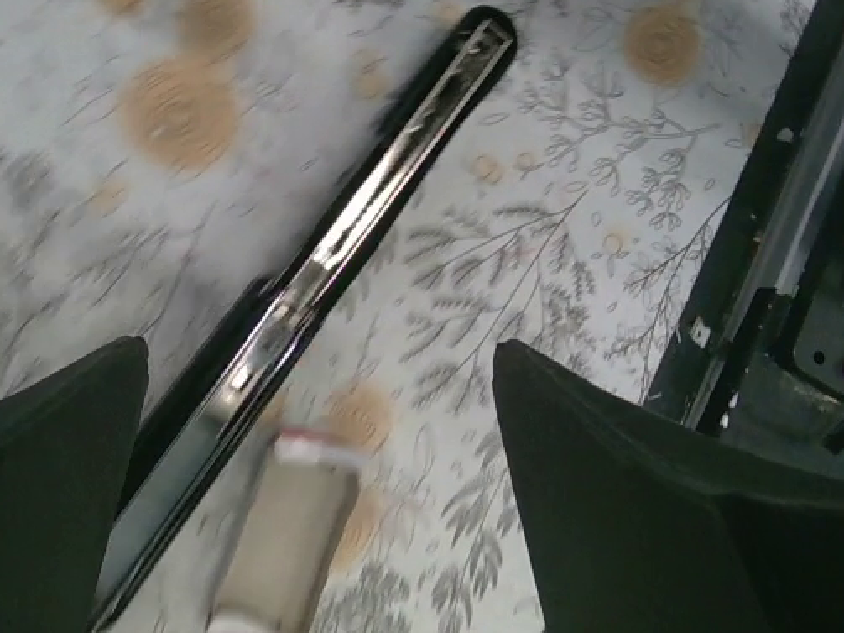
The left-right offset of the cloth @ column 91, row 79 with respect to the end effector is 8.9 cm to the left.
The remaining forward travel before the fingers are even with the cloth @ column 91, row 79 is 13.6 cm.
